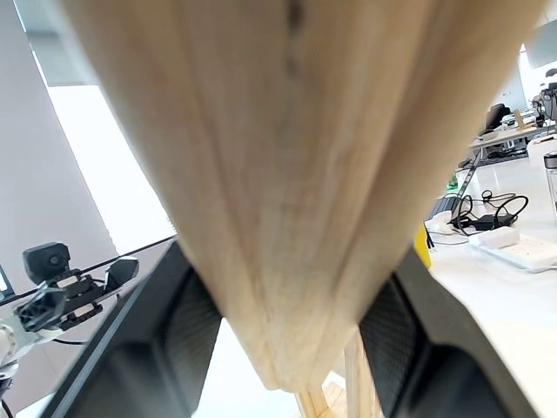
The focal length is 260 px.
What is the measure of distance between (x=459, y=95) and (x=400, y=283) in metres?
0.039

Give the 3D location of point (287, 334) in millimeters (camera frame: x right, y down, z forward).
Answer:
(2, 36, 83)

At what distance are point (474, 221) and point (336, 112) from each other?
3.285ft

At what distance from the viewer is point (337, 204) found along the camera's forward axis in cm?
5.2

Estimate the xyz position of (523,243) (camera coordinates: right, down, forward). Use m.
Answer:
(0.556, 0.050, 0.606)

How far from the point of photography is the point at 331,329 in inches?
3.13

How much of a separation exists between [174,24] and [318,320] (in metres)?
0.073

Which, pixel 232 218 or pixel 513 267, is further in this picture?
pixel 513 267

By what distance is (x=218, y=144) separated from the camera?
0.151ft

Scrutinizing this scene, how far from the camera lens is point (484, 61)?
3.9 cm

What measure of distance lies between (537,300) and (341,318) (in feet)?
1.914

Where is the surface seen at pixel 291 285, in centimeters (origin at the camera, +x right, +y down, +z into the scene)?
(0.2, 1.5, 6.4)

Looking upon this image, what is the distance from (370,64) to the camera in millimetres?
38

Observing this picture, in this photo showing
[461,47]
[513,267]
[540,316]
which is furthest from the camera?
[513,267]

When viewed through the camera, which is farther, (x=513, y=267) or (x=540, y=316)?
(x=513, y=267)

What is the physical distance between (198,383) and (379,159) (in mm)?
69

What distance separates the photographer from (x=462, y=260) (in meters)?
0.677

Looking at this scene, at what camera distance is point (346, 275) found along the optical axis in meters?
0.062

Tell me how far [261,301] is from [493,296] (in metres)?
0.609

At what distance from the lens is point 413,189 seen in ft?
0.166

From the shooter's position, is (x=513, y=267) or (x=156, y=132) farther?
(x=513, y=267)

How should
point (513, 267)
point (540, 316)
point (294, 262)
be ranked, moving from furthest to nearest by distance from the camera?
1. point (513, 267)
2. point (540, 316)
3. point (294, 262)

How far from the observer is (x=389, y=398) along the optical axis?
0.212 feet
